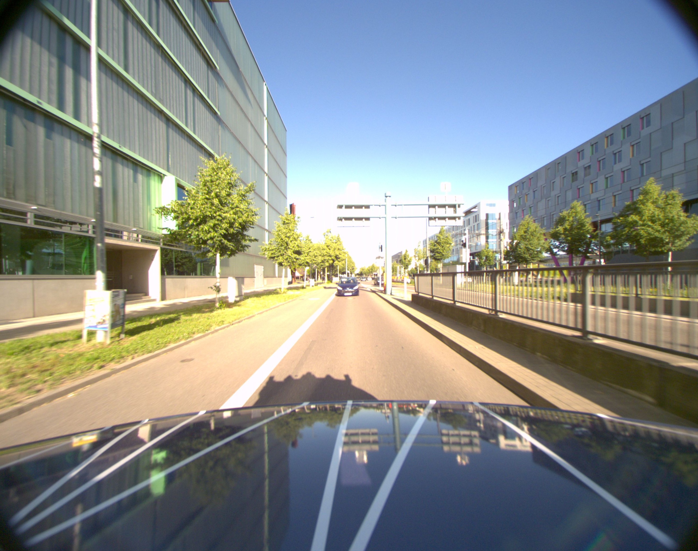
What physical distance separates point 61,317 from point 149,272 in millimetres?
4736

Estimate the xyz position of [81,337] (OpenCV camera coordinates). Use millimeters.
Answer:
(-7074, 1565, 6461)

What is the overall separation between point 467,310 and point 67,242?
4209 cm

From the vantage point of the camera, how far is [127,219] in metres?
11.8

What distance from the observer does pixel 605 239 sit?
1243 inches

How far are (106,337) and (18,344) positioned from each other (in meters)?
2.36

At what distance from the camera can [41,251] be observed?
11.4 meters

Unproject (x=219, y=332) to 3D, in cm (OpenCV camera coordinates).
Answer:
(-397, 163, 742)

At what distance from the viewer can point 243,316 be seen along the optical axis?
974 cm

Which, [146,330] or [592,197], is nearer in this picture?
[146,330]

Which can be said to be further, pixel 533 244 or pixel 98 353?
pixel 533 244

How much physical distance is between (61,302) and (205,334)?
6.83 metres

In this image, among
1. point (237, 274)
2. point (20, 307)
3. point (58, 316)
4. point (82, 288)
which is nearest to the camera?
point (20, 307)

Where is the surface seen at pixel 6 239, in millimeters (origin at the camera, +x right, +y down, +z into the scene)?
(-14282, -1631, 10182)

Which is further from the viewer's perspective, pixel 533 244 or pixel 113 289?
pixel 533 244

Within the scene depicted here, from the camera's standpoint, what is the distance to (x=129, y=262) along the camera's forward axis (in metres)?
13.4

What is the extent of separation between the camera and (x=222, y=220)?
1012 centimetres

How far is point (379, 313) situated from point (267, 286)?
76.6 feet

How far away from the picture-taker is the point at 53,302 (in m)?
8.82

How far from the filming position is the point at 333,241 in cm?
5082

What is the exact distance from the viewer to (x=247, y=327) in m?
8.39

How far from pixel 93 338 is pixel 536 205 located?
262 ft

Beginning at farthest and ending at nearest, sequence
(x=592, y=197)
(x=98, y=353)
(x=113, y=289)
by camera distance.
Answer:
(x=592, y=197) → (x=113, y=289) → (x=98, y=353)
